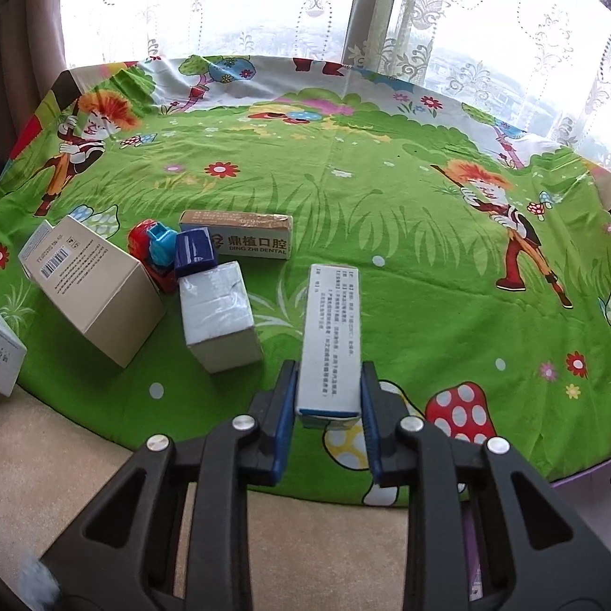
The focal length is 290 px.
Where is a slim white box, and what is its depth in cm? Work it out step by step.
Location: (332, 339)
Edges: (302, 342), (361, 343)
Span in the image = √((361 - 302)² + (343 - 342)²) = 59 px
True span ≈ 2.3 cm
Depth = focal length × true span / span in the image = 290 × 2.3 / 59 = 11.3 cm
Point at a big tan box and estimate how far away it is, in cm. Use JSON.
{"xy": [95, 287], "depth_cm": 11.4}
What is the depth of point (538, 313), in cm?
21.7
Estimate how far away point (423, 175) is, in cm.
32.2
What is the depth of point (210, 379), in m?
0.150
